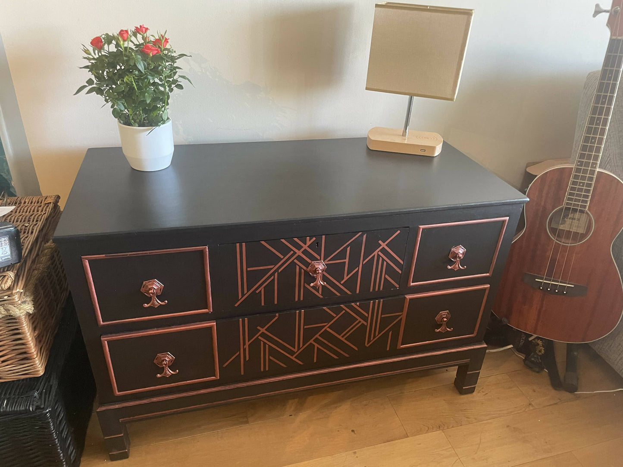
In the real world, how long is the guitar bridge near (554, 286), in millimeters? 169
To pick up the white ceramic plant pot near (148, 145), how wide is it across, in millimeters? 116
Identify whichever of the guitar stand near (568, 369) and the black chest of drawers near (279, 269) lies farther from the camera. guitar stand
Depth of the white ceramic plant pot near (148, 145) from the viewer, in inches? 55.5
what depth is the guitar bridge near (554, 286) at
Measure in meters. 1.721
